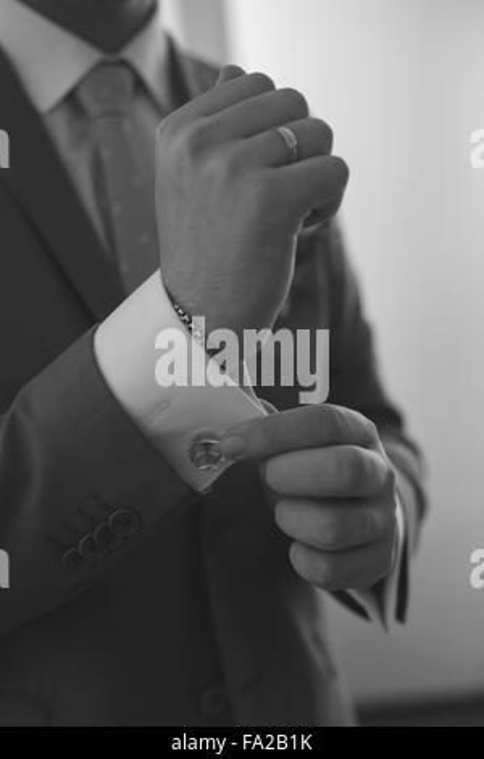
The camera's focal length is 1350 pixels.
### Please work out how wide the tie knot @ x=107, y=89 is.
around 3.9 centimeters

